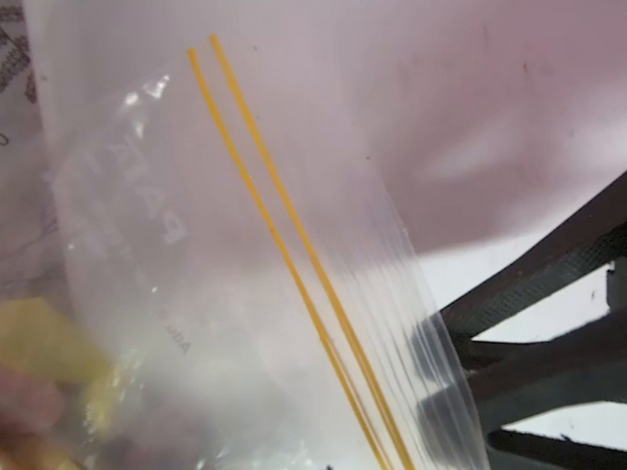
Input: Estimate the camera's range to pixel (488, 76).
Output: 0.161 m.
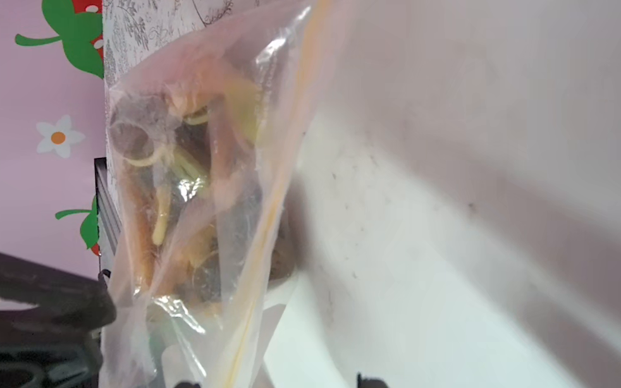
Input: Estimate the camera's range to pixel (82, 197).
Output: 0.648 m.
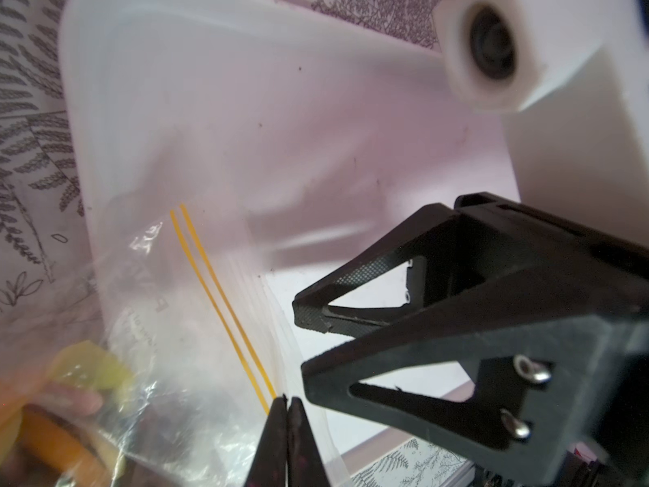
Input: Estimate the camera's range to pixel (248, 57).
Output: 0.122 m.
